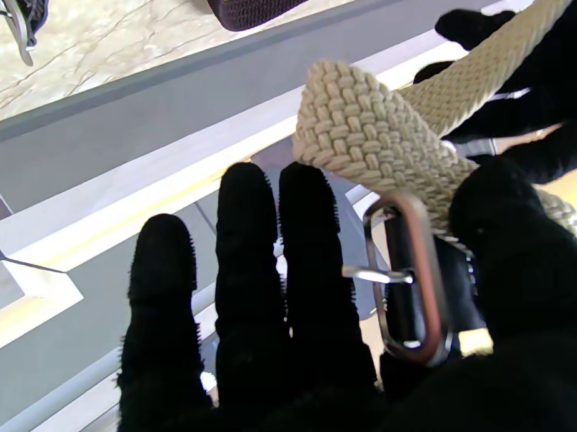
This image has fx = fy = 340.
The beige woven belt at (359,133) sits 9 cm from the camera.
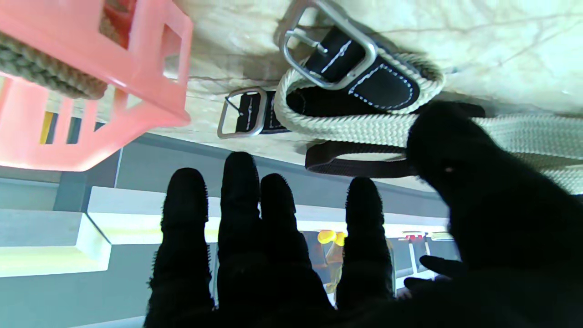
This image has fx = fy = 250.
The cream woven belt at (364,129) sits 16 cm from the camera.
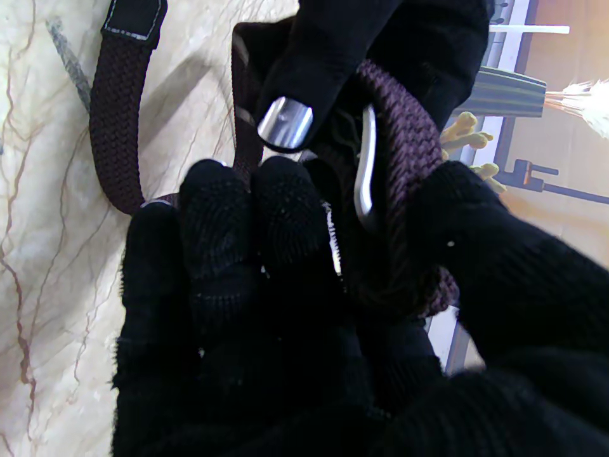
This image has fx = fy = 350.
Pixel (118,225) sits 26 cm from the camera.
